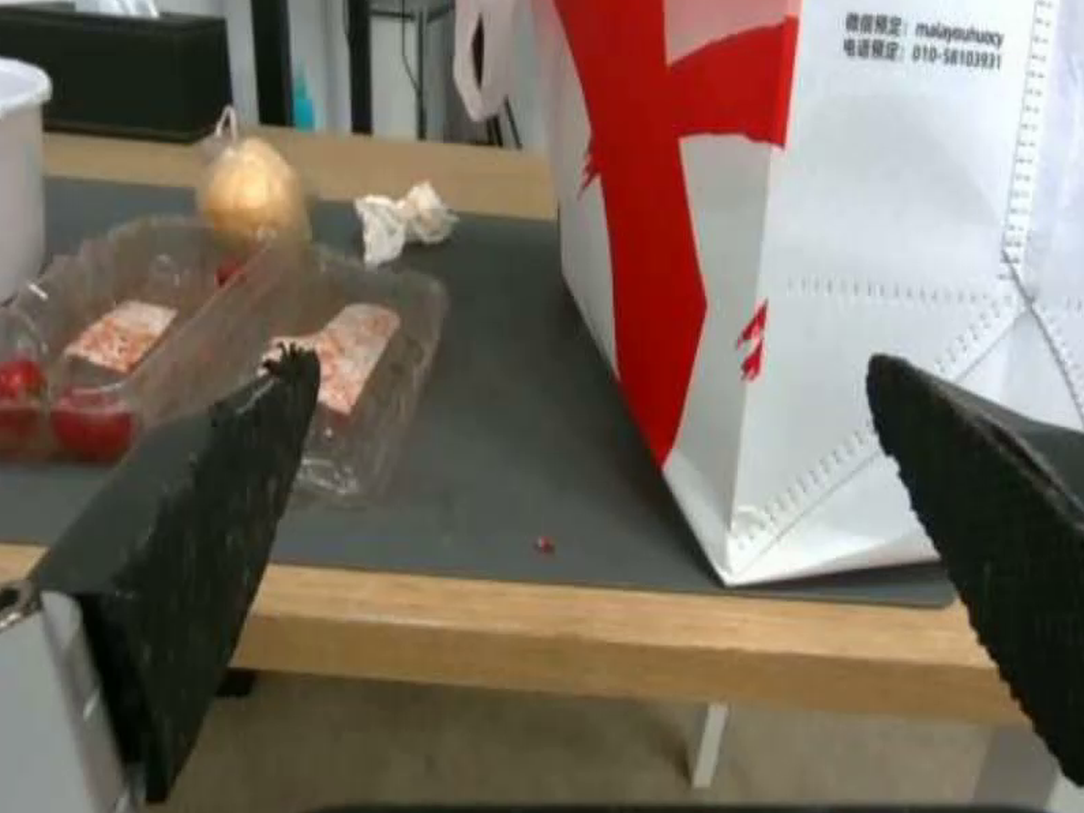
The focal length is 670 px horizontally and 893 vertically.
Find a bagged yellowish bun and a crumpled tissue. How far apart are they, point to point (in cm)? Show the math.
Bagged yellowish bun: at (250, 194), depth ≈ 48.9 cm
Crumpled tissue: at (401, 218), depth ≈ 53.1 cm
Difference in the image plane ≈ 10.3 cm
Depth difference = 53.1 - 48.9 = 4.2 cm
Straight-line distance = sqrt(difference in the image plane^2 + depth difference^2) = sqrt(10.3^2 + 4.2^2) = 11.1 cm
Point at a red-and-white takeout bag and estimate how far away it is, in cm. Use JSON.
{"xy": [870, 194], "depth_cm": 23.0}
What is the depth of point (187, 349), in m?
0.342
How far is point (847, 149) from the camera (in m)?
0.224
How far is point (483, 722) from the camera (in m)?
1.162
